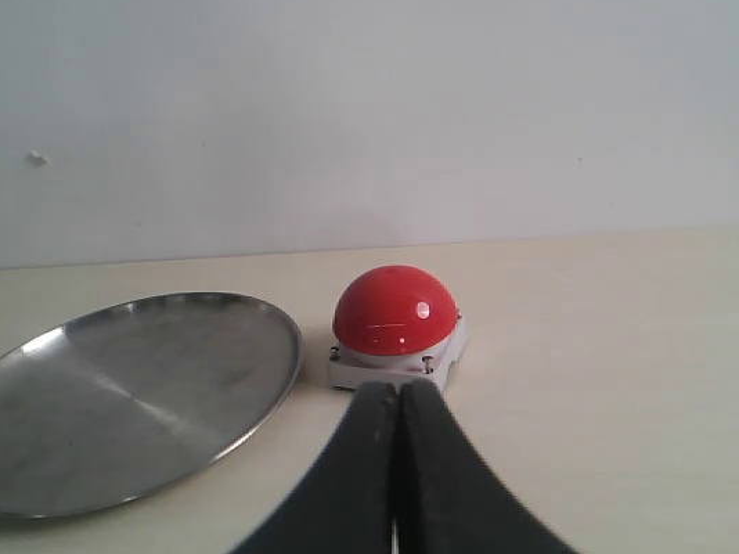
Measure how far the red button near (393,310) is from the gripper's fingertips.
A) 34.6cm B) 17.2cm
A)
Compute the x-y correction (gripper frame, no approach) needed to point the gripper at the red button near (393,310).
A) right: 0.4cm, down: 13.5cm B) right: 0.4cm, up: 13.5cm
A)
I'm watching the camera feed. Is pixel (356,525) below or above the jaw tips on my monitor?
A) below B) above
A)
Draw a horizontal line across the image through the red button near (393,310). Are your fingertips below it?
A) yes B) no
A)
